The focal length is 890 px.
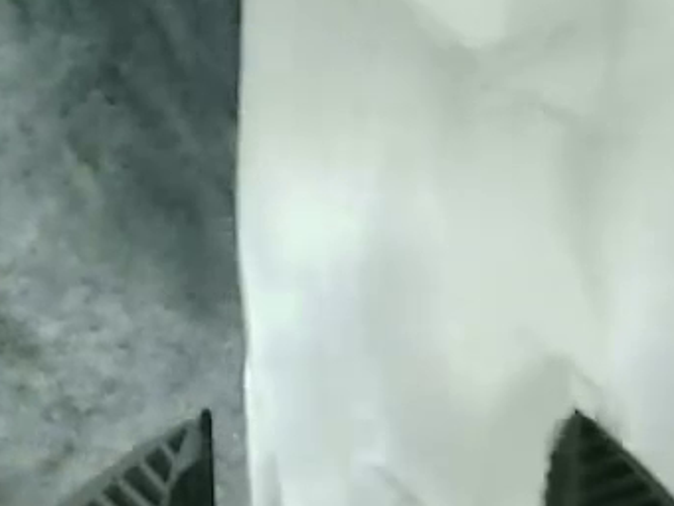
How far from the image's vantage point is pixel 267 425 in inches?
5.69

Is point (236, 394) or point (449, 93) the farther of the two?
point (236, 394)

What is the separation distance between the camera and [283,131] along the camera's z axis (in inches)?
4.66

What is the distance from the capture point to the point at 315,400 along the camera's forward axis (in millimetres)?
143

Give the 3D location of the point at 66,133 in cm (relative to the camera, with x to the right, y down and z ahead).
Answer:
(-3.5, -1.5, 11.3)

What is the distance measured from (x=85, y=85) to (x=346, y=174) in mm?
36

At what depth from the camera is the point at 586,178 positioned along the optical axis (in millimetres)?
130

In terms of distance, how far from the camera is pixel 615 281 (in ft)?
0.464

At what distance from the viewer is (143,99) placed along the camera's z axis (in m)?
0.113

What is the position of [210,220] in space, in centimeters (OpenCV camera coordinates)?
(-1.8, -0.5, 12.3)

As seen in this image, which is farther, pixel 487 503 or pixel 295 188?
pixel 487 503

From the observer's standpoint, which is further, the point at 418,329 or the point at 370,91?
the point at 418,329

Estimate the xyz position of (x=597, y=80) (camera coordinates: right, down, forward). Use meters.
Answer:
(0.035, -0.023, 0.122)

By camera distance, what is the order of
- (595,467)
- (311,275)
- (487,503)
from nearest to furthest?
(595,467), (311,275), (487,503)

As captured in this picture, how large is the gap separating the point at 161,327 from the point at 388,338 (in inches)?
1.38

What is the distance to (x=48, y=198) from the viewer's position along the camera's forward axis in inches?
4.61

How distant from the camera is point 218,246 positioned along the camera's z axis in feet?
0.413

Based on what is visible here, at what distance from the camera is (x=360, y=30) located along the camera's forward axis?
11.3 cm

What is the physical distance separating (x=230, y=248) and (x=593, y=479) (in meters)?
0.057

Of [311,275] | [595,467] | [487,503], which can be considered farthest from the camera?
[487,503]

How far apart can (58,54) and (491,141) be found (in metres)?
0.058

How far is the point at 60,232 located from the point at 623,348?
91 mm

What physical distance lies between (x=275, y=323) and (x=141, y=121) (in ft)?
0.124
